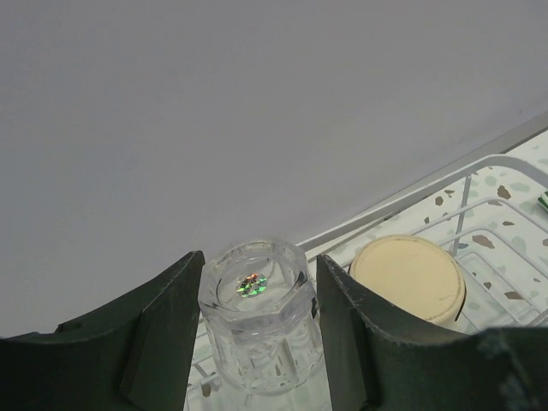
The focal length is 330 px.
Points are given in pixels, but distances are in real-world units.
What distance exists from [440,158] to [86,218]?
0.371m

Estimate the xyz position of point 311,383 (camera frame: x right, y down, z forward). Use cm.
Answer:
(2.5, 13.9, 26.4)

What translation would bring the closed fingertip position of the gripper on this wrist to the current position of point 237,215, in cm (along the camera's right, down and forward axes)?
(-3.0, -1.8, 15.6)

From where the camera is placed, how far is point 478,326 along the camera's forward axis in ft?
0.886

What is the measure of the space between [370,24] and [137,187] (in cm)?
20.5

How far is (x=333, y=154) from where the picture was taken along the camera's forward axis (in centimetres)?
31.0

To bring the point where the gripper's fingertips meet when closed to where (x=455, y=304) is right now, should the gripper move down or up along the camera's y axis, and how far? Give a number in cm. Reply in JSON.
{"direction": "down", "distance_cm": 2.7}

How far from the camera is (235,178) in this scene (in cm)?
27.6

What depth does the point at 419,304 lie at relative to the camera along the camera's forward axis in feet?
0.590

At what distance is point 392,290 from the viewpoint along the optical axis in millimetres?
188

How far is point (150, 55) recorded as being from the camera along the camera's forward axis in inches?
7.37

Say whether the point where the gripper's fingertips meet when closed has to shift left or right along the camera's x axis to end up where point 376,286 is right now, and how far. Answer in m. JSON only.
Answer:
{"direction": "right", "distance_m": 0.064}

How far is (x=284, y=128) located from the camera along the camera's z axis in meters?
0.266

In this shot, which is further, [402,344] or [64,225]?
[64,225]

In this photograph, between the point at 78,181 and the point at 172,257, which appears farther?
the point at 172,257

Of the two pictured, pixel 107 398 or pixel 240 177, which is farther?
pixel 240 177

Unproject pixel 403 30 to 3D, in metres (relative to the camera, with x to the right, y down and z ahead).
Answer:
(0.096, -0.138, 0.257)

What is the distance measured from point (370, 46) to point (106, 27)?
0.592 feet

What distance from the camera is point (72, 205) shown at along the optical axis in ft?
0.737

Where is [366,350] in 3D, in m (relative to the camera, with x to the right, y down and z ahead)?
(0.019, 0.031, 0.072)

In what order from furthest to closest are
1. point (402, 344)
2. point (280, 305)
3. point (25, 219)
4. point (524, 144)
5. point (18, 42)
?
point (524, 144) → point (25, 219) → point (18, 42) → point (280, 305) → point (402, 344)

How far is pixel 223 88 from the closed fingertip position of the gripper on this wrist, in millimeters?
130

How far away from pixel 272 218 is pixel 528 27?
31.2cm

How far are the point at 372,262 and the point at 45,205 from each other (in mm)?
212

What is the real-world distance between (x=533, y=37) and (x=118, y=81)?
393mm

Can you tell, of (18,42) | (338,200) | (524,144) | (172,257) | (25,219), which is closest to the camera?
(18,42)

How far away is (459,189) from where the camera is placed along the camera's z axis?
1.213 ft
